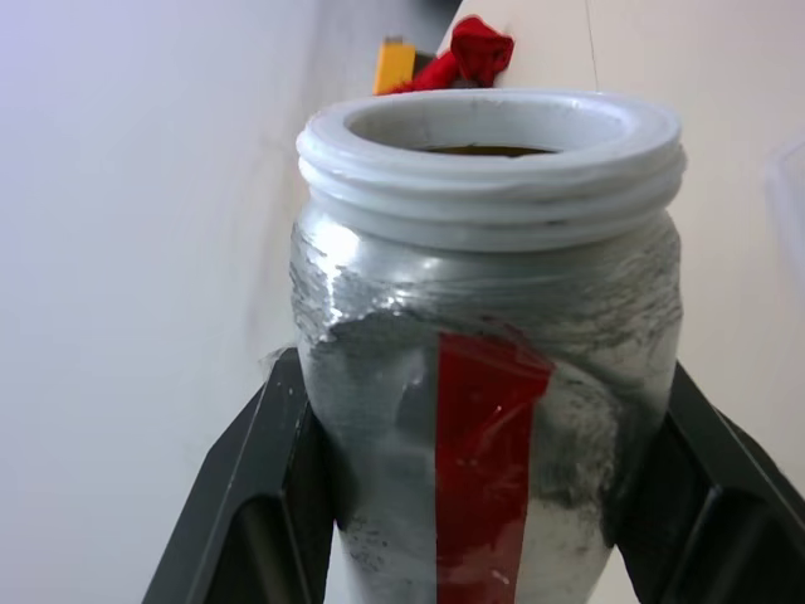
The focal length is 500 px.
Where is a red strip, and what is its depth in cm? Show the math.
Pixel: (484, 540)
Edge pixels: (437, 468), (528, 472)
Apparent size = sqrt((528 - 437)^2 + (472 - 468)^2) = 91 px
Actual size: about 1.1 cm
Depth = focal length * actual size / apparent size = 500 * 1.1 / 91 = 6.0 cm
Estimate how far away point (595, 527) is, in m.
0.065
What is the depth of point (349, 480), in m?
0.065
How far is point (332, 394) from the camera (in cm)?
6.0
